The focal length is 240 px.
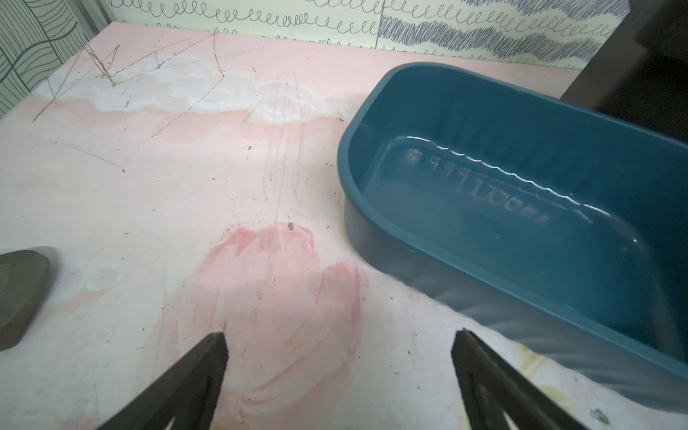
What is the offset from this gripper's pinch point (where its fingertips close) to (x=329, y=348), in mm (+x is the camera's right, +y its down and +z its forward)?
(-5, 23, 40)

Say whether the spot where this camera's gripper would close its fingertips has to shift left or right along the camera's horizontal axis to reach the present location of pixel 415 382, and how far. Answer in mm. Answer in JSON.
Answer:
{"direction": "right", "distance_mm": 41}

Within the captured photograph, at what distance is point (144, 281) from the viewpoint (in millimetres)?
146

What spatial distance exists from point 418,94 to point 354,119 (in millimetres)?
95

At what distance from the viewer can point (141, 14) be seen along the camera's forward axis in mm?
334

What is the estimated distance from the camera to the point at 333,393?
0.410ft

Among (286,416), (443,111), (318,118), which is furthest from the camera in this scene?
(318,118)

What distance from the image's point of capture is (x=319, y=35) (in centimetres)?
36.0

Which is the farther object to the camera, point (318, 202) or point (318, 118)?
point (318, 118)

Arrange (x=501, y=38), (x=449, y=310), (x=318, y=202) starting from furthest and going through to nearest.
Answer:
(x=501, y=38)
(x=318, y=202)
(x=449, y=310)

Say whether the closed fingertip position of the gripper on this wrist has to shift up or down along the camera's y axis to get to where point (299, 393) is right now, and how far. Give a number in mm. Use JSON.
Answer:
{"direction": "down", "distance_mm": 38}

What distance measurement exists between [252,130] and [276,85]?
75 mm

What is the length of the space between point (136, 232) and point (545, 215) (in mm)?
311

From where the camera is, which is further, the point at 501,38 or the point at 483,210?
the point at 501,38

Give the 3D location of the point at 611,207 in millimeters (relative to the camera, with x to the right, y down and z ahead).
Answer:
(226, -1, 200)

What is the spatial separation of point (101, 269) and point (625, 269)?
360 mm

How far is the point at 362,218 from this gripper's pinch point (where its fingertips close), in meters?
0.050

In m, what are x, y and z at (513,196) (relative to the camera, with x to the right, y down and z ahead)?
(0.152, -0.011, 0.210)

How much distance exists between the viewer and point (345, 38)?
364mm

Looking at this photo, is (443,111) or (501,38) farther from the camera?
(501,38)

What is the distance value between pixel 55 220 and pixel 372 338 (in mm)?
220

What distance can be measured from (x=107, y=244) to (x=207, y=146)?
0.098 metres

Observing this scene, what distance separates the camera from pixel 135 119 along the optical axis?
0.724ft

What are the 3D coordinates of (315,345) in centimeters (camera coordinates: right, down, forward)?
(-1.3, 7.2, 13.6)

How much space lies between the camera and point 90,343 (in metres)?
0.127

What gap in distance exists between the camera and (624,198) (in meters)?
0.193

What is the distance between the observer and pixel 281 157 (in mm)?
212
